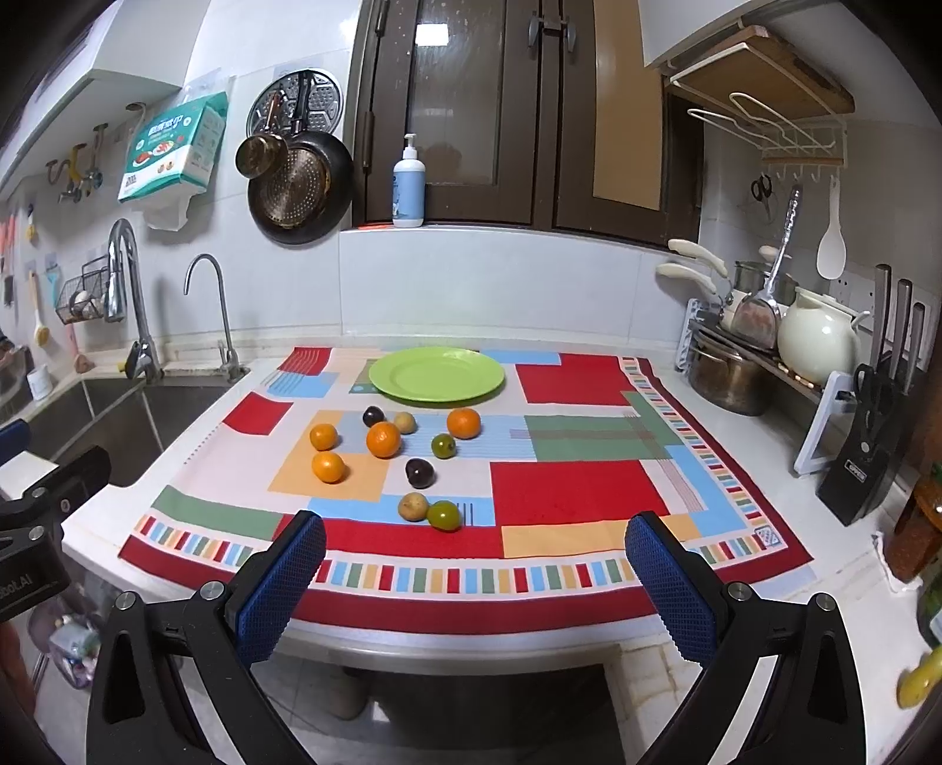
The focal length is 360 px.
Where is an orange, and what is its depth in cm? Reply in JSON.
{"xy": [384, 439], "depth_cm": 38.9}
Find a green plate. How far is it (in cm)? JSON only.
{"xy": [440, 375], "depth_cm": 60.5}
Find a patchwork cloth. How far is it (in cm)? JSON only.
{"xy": [583, 442], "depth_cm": 45.2}
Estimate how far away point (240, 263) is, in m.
0.60
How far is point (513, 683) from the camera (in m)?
0.21
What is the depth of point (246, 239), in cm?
57.3
